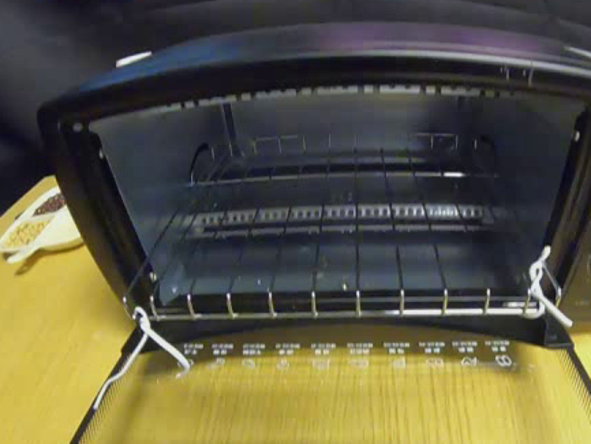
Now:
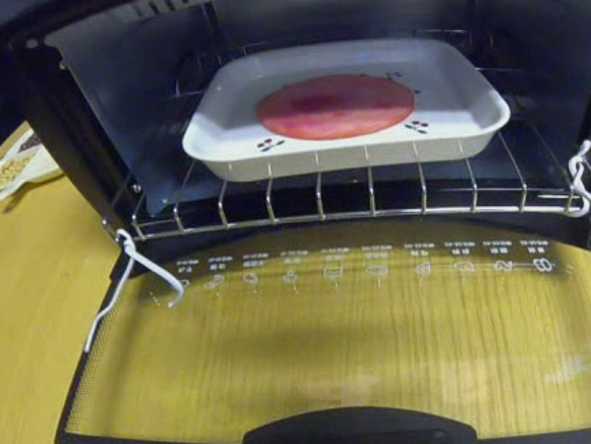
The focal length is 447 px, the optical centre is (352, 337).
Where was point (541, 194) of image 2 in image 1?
[504, 302]
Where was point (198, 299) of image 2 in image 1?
[200, 379]
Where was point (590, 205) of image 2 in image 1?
[545, 308]
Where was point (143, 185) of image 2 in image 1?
[159, 273]
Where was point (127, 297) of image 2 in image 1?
[135, 370]
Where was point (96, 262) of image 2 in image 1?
[105, 338]
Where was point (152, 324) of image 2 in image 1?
[156, 397]
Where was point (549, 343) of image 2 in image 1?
[507, 428]
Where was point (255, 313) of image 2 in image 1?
[250, 394]
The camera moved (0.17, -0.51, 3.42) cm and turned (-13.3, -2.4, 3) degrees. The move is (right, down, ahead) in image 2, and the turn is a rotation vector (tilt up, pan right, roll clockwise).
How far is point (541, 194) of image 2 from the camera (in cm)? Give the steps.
In image 1: (504, 302)
Lens distortion: too large to triangulate
Estimated depth: about 18.9 cm
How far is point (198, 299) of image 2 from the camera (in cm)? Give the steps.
In image 1: (200, 379)
Lens distortion: too large to triangulate
Estimated depth: about 24.8 cm
